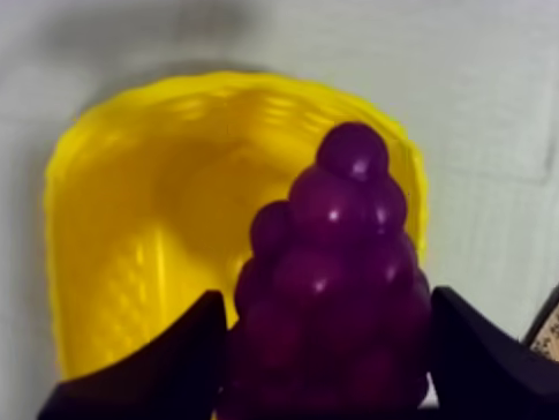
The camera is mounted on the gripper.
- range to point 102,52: 12 inches
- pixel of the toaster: not visible
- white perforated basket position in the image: can't see any white perforated basket
